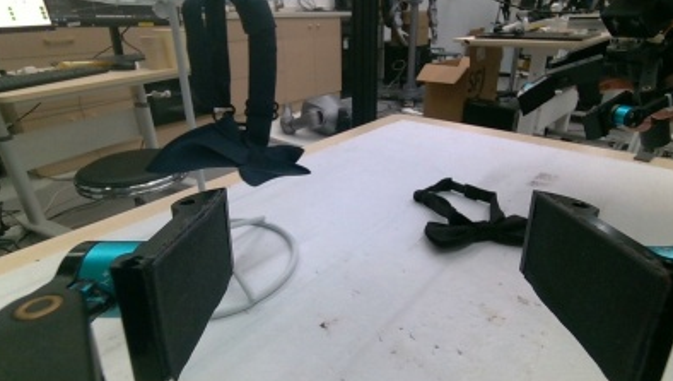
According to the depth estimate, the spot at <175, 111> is 2.591 metres from the camera.
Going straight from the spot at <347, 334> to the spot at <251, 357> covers 0.062 metres.
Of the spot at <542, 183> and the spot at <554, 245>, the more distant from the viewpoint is the spot at <542, 183>.
